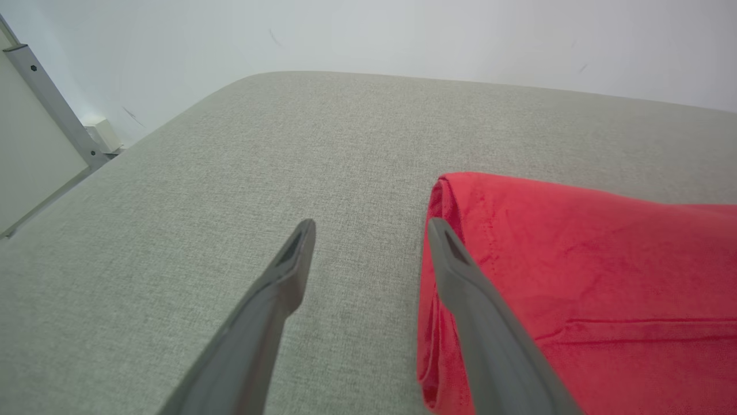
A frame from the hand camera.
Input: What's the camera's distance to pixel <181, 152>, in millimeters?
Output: 261
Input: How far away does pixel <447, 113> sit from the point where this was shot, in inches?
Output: 11.4
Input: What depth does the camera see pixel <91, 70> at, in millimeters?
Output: 640
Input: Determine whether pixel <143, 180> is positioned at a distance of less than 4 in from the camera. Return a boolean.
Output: false
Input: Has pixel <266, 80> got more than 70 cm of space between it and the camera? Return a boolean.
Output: false
